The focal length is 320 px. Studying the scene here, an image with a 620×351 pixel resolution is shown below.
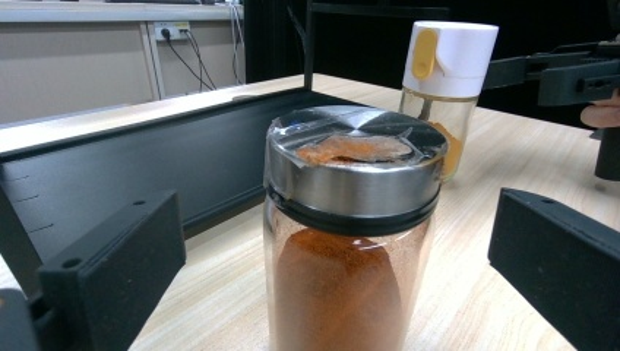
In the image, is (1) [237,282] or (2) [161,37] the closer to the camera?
(1) [237,282]

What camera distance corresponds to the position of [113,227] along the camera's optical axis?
2.71 inches

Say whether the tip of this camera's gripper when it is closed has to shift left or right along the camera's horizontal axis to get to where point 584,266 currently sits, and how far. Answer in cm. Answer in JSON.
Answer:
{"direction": "right", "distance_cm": 4.7}

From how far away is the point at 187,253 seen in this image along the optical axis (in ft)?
0.631

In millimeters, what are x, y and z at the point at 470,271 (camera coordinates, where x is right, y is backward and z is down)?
(97, -189, 58)

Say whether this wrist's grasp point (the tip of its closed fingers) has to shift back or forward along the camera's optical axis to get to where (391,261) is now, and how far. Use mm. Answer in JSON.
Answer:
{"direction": "back", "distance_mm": 20}

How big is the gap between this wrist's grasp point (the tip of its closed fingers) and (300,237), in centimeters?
2.7

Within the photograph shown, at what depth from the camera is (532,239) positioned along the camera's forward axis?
0.078m

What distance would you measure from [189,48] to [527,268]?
71.78 inches

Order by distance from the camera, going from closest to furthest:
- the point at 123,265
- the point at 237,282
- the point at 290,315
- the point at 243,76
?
1. the point at 123,265
2. the point at 290,315
3. the point at 237,282
4. the point at 243,76

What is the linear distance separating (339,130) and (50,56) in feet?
5.340

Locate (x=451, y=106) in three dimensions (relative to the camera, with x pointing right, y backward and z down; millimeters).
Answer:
(104, -230, -50)

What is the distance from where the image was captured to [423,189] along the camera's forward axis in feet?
0.285

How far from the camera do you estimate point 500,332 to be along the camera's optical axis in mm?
153

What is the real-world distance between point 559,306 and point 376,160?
0.176ft

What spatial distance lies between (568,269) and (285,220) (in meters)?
0.069

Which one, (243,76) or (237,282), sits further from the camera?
(243,76)

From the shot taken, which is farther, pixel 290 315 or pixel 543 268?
pixel 290 315

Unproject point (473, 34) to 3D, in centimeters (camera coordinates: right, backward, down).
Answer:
(10.7, -20.3, -9.1)

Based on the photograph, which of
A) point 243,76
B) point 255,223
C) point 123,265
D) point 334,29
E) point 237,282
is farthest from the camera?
point 243,76

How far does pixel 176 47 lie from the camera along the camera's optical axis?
1.586 metres

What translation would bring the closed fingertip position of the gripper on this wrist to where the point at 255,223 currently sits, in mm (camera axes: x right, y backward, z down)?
(-48, -110, 27)

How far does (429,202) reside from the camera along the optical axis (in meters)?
0.092

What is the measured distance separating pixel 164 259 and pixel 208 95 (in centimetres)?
48.5

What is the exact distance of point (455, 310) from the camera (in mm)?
163

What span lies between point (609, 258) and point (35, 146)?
1.298 feet

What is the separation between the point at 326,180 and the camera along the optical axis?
81 millimetres
